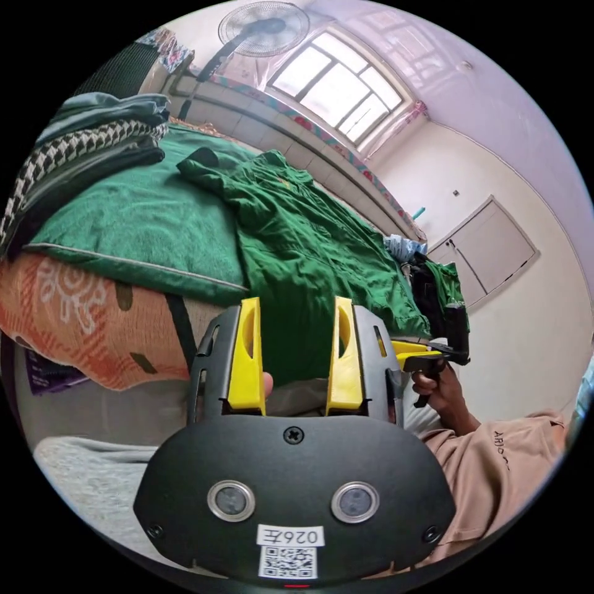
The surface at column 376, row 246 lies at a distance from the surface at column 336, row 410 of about 91.5 centimetres.
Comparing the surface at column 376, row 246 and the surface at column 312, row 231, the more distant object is the surface at column 376, row 246.
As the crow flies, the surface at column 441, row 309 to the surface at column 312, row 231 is 85.1 centimetres.
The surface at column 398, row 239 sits 108.0 centimetres from the camera.
